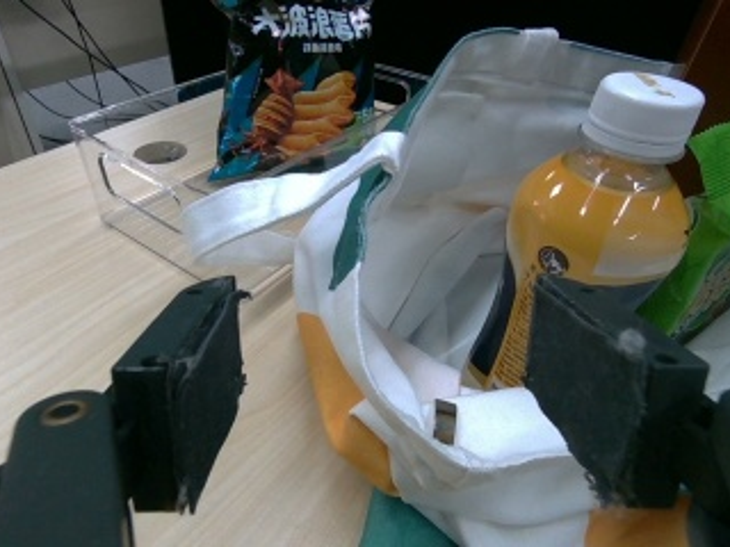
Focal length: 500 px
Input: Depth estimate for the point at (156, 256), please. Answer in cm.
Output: 34.2 centimetres.
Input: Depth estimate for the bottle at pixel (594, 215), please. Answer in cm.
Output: 16.4 centimetres.
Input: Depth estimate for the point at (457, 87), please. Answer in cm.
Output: 29.0 centimetres.
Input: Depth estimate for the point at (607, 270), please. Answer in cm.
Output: 16.6 centimetres.
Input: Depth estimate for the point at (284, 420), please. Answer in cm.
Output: 24.9 centimetres.
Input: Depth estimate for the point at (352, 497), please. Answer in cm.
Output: 22.1 centimetres.
